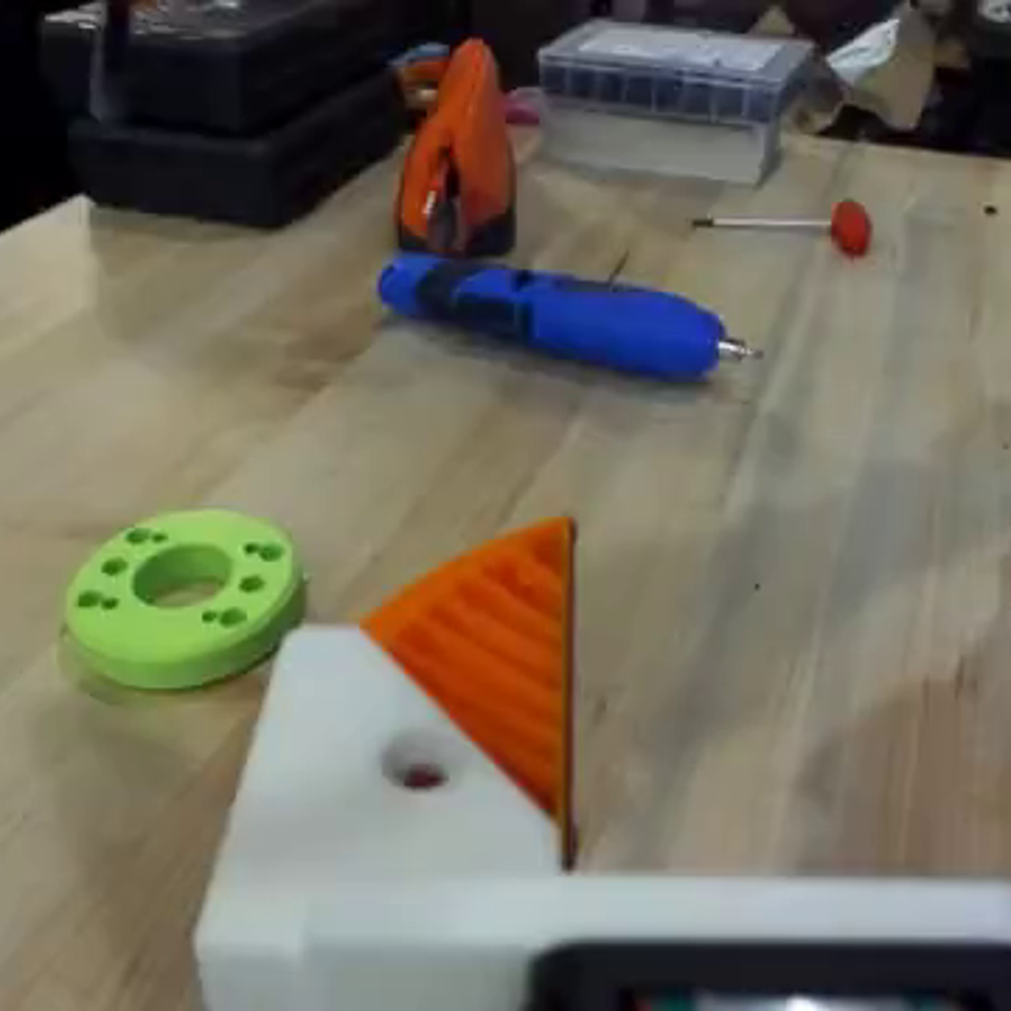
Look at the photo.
(1) is the screwdriver seen at (627, 327) thinner than 3 inches across
Solution: yes
(2) How long is the screwdriver seen at (627, 327) physically?
Solution: about 8.9 inches
